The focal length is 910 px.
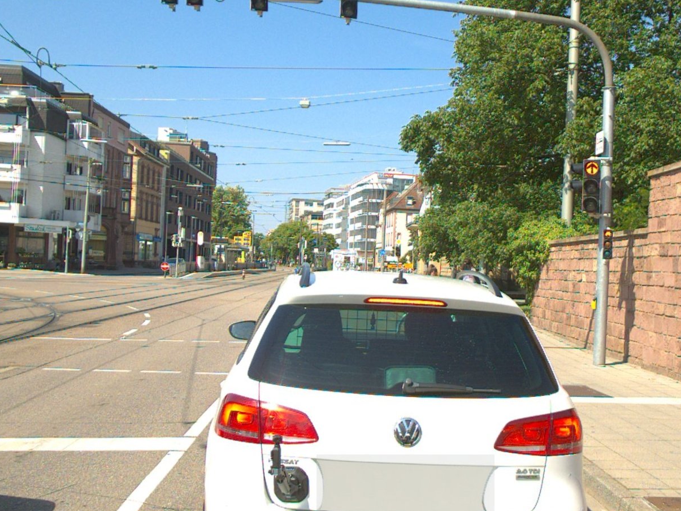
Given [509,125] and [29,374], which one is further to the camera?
[509,125]

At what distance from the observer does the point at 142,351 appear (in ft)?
48.0

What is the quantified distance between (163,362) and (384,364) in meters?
9.96

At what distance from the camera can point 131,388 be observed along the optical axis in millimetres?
10650

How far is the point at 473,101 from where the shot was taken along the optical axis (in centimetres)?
2526

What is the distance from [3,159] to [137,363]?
205 ft

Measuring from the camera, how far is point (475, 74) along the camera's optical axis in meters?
26.7

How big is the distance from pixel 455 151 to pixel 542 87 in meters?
4.89

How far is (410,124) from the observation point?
2787 centimetres

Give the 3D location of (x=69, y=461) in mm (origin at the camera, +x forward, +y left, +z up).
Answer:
(6831, 2008, -1457)

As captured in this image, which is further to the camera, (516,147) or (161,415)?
(516,147)

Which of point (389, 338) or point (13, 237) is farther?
point (13, 237)

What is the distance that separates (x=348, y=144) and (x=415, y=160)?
92.8 feet

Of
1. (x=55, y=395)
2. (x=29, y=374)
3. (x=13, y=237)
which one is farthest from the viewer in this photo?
(x=13, y=237)

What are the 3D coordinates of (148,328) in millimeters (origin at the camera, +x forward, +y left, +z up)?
(19728, 4109, -1503)

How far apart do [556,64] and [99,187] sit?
58593 millimetres

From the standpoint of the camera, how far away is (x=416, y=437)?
3.65m

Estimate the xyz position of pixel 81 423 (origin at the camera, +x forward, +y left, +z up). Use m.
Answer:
(8.33, 2.35, -1.45)

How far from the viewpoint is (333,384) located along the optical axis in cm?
364

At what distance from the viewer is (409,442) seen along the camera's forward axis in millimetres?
3637

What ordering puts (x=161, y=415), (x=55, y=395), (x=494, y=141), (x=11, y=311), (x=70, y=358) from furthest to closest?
1. (x=494, y=141)
2. (x=11, y=311)
3. (x=70, y=358)
4. (x=55, y=395)
5. (x=161, y=415)

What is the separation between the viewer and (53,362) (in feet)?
43.1

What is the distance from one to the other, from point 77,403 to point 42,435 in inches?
66.0
